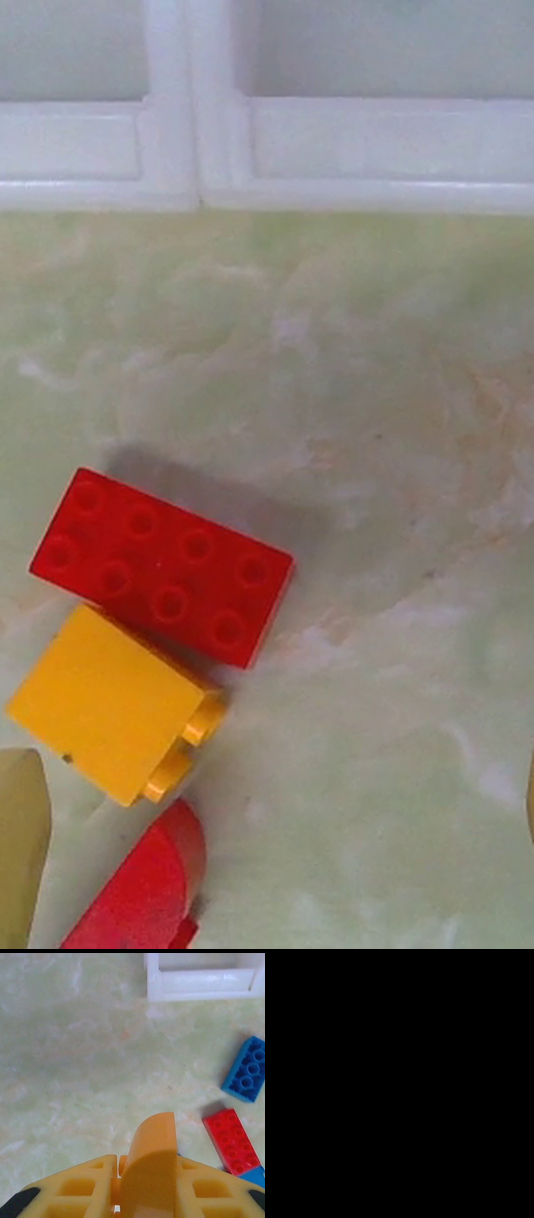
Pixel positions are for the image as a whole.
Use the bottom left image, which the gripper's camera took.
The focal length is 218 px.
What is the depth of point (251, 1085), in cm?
22.3
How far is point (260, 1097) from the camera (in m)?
0.245
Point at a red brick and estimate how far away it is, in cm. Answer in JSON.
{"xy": [232, 1140], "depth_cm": 22.1}
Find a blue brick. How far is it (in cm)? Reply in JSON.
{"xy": [249, 1069], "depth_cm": 23.0}
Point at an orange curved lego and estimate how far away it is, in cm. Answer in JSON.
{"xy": [150, 1154], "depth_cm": 6.9}
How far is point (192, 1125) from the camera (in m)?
0.241
